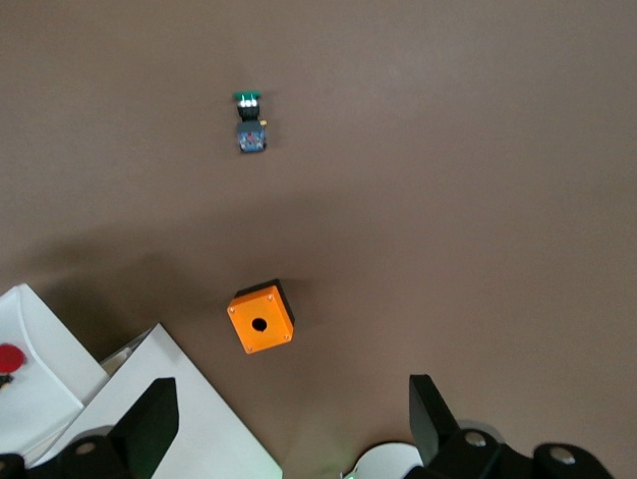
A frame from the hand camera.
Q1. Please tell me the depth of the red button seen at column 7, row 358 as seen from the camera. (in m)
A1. That's 0.490 meters.

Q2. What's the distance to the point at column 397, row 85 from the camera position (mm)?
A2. It's 535 millimeters away.

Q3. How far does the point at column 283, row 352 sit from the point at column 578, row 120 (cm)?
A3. I get 55.8 centimeters.

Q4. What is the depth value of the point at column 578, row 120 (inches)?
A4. It's about 21.2 inches away.

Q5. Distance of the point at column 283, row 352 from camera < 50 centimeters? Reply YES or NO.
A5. NO

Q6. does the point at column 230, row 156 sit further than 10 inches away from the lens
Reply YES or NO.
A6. YES

